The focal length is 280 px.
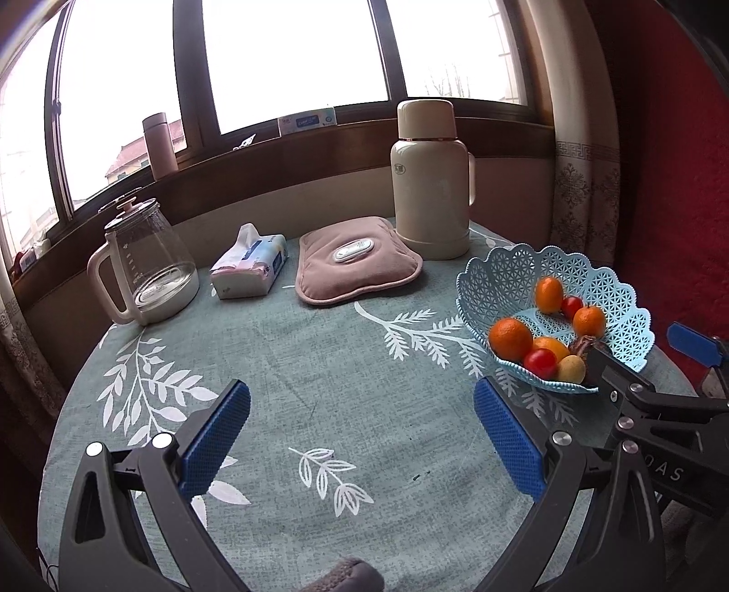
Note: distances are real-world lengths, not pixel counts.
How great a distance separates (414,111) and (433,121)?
3.0cm

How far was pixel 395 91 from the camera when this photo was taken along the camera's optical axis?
1.951ft

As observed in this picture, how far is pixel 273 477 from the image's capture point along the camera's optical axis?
6.79 inches

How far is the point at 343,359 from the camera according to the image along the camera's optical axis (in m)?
0.269

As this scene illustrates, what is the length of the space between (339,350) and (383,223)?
0.265m

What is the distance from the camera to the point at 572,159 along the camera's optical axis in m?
0.595

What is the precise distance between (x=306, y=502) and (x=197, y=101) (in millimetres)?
831

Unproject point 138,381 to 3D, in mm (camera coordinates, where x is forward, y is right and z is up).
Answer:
(261, -282, -103)

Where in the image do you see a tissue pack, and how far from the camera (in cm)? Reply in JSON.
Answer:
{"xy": [251, 269], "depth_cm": 37.4}

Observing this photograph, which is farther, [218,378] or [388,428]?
[218,378]

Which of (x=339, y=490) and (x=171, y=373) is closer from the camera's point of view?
(x=339, y=490)

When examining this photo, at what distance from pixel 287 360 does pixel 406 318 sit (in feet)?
0.440

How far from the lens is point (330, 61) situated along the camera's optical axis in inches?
21.46

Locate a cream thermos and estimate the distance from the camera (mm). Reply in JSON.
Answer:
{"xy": [431, 182], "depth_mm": 361}

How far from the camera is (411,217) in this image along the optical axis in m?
0.401

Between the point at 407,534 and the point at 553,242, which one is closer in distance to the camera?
the point at 407,534

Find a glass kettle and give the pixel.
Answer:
(146,264)

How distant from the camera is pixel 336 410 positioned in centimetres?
22.2

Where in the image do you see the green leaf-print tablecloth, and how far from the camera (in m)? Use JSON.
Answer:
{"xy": [319, 364], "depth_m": 0.268}

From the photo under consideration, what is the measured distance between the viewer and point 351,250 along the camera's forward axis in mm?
384

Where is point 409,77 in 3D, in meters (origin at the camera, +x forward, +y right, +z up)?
(0.595, 0.135, 0.627)
